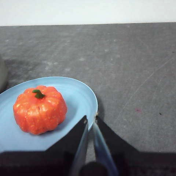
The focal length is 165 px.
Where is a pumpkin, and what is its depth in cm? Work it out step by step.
Position in the image: (39, 109)
Endpoints: (15, 117), (64, 101)
Span in the image = √((64 - 15)² + (117 - 101)²) = 52 px
Physical span ≈ 7.6 cm
Distance from the camera = focal length × physical span / span in the image = 165 × 7.6 / 52 = 24.1 cm
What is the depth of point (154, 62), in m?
0.420
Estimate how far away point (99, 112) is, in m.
0.296
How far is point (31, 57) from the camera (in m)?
0.507
